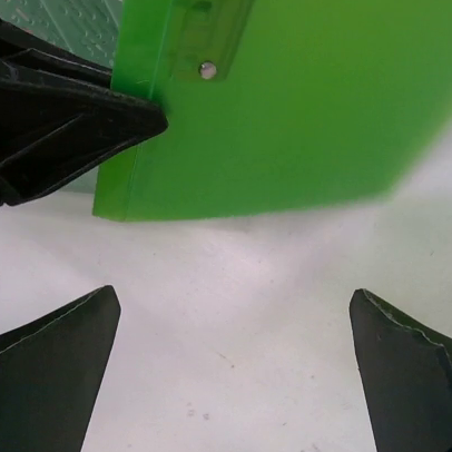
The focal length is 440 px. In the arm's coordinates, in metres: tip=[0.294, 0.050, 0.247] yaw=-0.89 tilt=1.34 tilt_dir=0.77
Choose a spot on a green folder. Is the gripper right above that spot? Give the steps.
Green folder: at (344, 71)
Going straight down, the gripper lands at: (344, 388)
Error right in the image ≈ 0.043 m
Error up in the image ≈ 0.126 m
Image right, in the arm's axes = (cos(yaw), sin(yaw)) = (cos(-0.89), sin(-0.89)) = (0.629, -0.777)
Image up, in the arm's axes = (-sin(yaw), cos(yaw)) = (0.777, 0.629)
Move = error right × image right + error up × image up = 0.043 × (0.629, -0.777) + 0.126 × (0.777, 0.629) = (0.125, 0.046) m
Goal = tip + move = (0.294, 0.050) + (0.125, 0.046) = (0.419, 0.096) m
Length of the move = √(0.125² + 0.046²) = 0.133 m
Lined up (within 0.02 m)? 0.133 ≥ 0.02, so no
